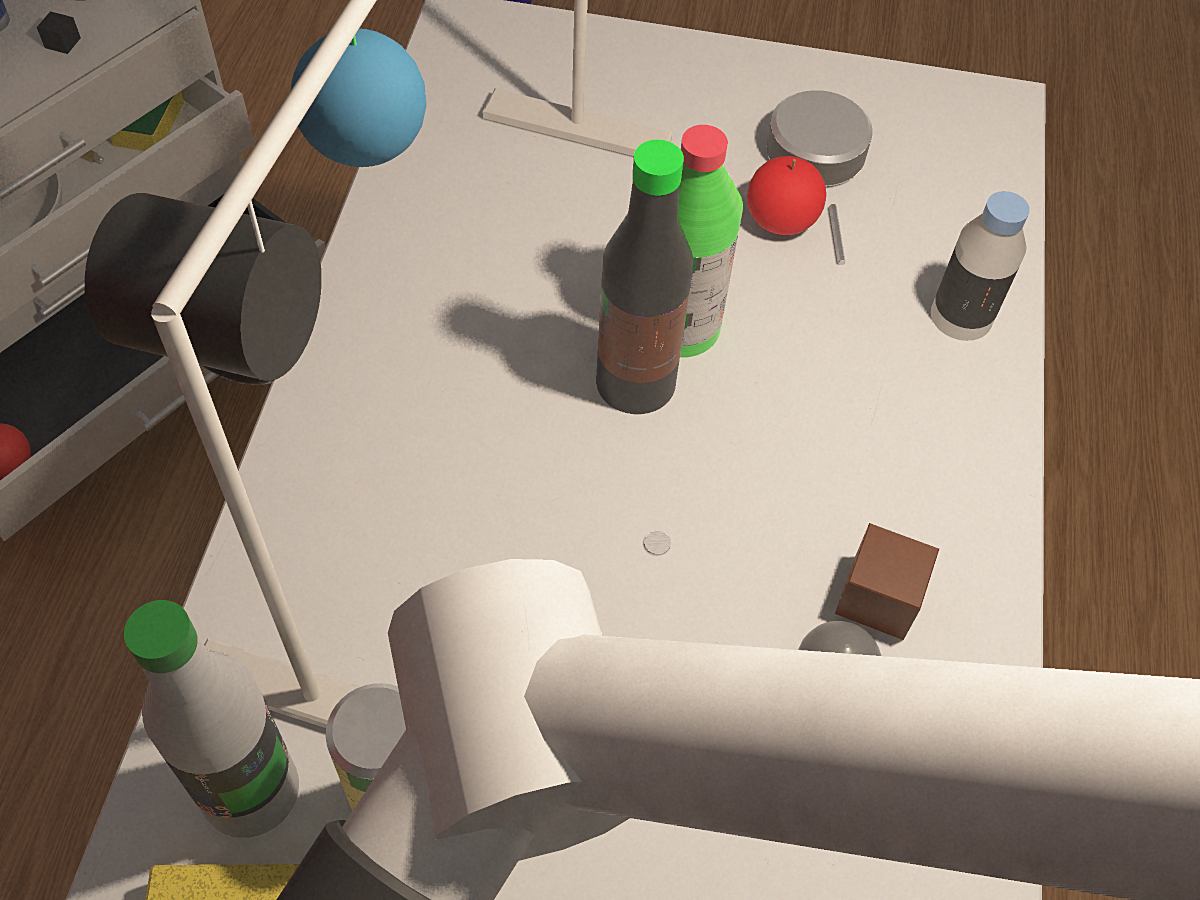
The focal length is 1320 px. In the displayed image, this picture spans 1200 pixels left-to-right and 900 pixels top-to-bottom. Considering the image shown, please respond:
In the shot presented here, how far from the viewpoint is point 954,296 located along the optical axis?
0.988 m

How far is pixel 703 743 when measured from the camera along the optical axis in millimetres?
431

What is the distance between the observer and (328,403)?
3.168 ft

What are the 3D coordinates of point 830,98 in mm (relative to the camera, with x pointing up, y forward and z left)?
(296, 1109, -194)

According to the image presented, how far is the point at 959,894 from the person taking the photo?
2.592 ft

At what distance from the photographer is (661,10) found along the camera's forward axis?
2.588 m

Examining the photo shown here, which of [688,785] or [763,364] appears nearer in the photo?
[688,785]

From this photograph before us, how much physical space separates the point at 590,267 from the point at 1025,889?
0.548 meters

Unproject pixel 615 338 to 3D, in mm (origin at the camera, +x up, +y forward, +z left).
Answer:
(77, 905, -11)

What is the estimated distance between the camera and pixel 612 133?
3.640 feet

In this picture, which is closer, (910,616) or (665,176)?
(665,176)

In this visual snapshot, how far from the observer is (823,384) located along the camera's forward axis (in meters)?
0.991

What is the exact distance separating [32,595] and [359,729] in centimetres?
135.1

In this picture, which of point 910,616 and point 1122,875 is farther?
point 910,616

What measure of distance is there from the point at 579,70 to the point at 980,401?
16.25 inches

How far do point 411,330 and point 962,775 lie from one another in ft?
2.280

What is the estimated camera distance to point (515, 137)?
1120mm

